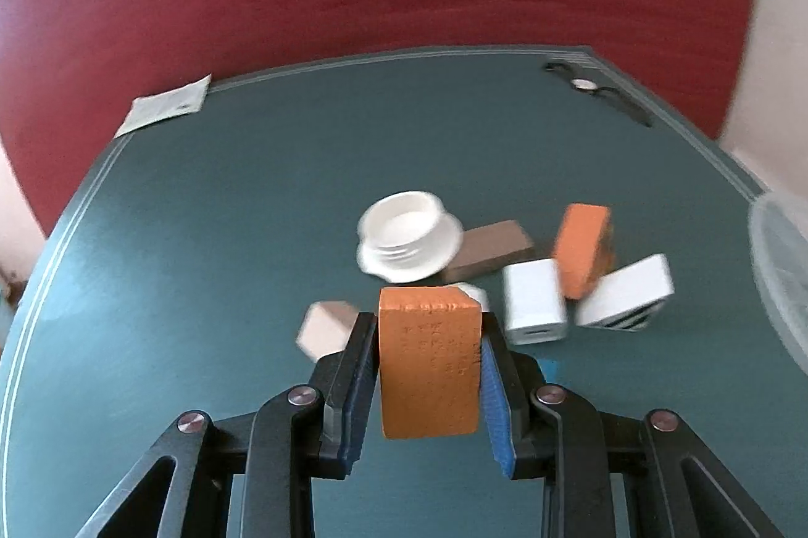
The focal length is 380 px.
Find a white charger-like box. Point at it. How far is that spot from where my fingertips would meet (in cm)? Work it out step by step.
Where the fingertips would meet: pixel (430, 323), depth ≈ 13.1 cm
White charger-like box: pixel (534, 302), depth ≈ 19.6 cm
Ahead = object depth - fingertip depth = 19.6 - 13.1 = 6.5 cm
Right of the fingertips ≈ 5.6 cm
Down from the fingertips ≈ 0.7 cm
Straight-line distance = √(ahead² + right² + down²) = √(6.5² + 5.6² + 0.7²) = 8.6 cm
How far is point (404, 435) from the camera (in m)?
0.102
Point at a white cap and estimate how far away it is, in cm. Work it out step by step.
Pixel: (409, 235)
Opposite edges: (359, 237), (463, 237)
Apparent size = 463 - 359 = 104 px
Real size ≈ 6.3 cm
Distance from the camera = focal length · real size / apparent size = 380 · 6.3 / 104 = 23.0 cm
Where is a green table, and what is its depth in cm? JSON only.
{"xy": [181, 284], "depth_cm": 22.6}
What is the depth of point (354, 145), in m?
0.344
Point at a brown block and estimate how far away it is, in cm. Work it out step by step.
Pixel: (493, 248)
Opposite edges: (475, 227), (491, 273)
Apparent size = √((491 - 475)² + (273 - 227)²) = 49 px
Real size ≈ 3.1 cm
Distance from the camera = focal length · real size / apparent size = 380 · 3.1 / 49 = 24.0 cm
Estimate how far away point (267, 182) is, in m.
0.306
